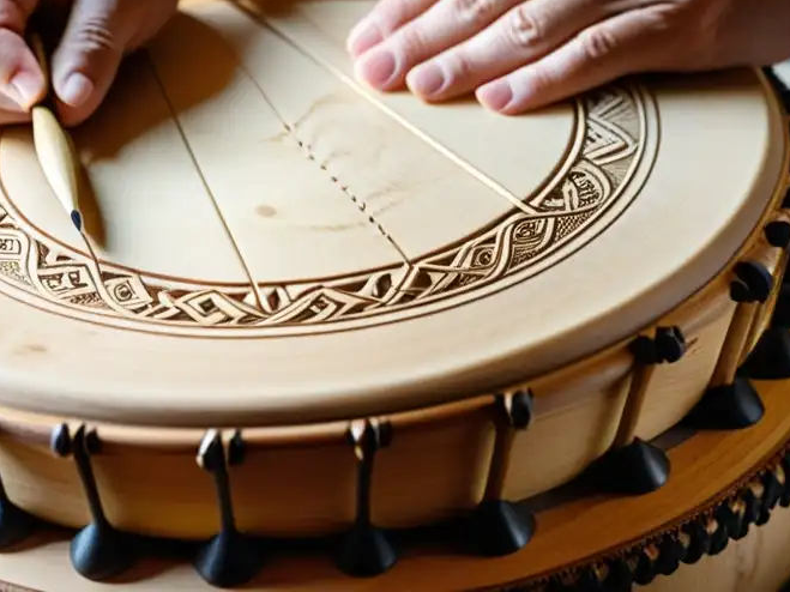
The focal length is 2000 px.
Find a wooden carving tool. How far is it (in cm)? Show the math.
Position in the image: (59, 152)
Edge pixels: (29, 35), (97, 278)
Span in pixels = sqrt((97 - 29)^2 + (278 - 35)^2) = 252 px
Actual span: about 9.5 cm
Distance from the camera = focal length * actual span / span in pixels = 2000 * 9.5 / 252 = 75.4 cm
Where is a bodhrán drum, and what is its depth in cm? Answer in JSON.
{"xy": [284, 254], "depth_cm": 71.1}
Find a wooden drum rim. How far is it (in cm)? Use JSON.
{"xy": [337, 350], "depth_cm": 66.9}
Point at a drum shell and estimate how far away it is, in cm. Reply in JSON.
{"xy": [320, 454], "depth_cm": 65.9}
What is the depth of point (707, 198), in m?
0.73
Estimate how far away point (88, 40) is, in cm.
80.4
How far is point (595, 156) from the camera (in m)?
0.76
